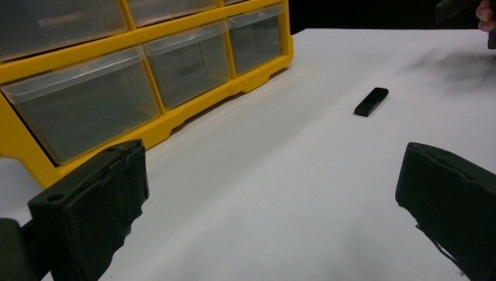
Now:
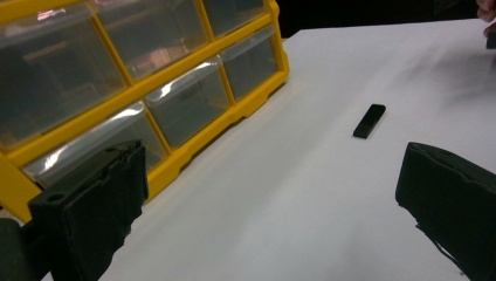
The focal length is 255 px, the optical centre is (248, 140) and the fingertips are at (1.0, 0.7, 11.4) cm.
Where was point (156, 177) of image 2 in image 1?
[146, 131]
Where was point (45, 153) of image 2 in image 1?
[27, 77]
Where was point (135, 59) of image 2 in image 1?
[140, 2]
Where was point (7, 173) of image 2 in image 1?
out of view
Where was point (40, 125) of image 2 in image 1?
[26, 46]
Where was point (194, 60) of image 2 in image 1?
[201, 19]
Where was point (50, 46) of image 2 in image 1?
out of view
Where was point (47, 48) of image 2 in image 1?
out of view
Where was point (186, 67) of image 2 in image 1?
[192, 24]
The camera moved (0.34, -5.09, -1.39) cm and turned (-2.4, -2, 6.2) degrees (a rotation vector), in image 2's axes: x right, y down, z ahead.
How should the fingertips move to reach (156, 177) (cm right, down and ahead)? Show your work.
Same point in image 1: (146, 131)
Lens distortion: small
Corrected for the turn = (146, 131) rotated by (2.4, 2, -6.2) degrees = (155, 131)
Parallax in y = 131 - 177 = -46 px
Pixels from centre = 131 - 140 = -9 px
Depth = (focal length * move down - pixels from centre * move ahead) / parallax = (255 * (-5.09) - (-9) * (-1.39)) / (-46) = (-1297.95 - 12.51) / (-46) = -1310.46 / (-46) = 28.5 cm
Right of the camera = (x - centre x) * depth / focal length = (156 - 248) * 28.5 / 255 = -10.3 cm
Down from the camera = (y - centre y) * depth / focal length = (177 - 140) * 28.5 / 255 = 4.1 cm
Offset = (right, down, depth) - fingertips = (-10.3, 4.1, 28.5) - (1.0, 0.7, 11.4) = (-11.3, 3.4, 17.1) cm
Between the fingers? no
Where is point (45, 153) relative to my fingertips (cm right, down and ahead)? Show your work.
Same point in image 1: (27, 77)
Lens distortion: small
Corrected for the turn = (27, 77) rotated by (2.4, 2, -6.2) degrees = (34, 91)
Parallax in y = 91 - 153 = -62 px
Pixels from centre = 91 - 140 = -49 px
Depth = (focal length * move down - pixels from centre * move ahead) / parallax = (255 * (-5.09) - (-49) * (-1.39)) / (-62) = (-1297.95 - 68.11) / (-62) = -1366.06 / (-62) = 22.0 cm
Right of the camera ≈ -17.7 cm
Down from the camera ≈ 1.2 cm
Offset = (right, down, depth) - fingertips = (-17.7, 1.2, 22.0) - (1.0, 0.7, 11.4) = (-18.7, 0.5, 10.6) cm
Between the fingers? no
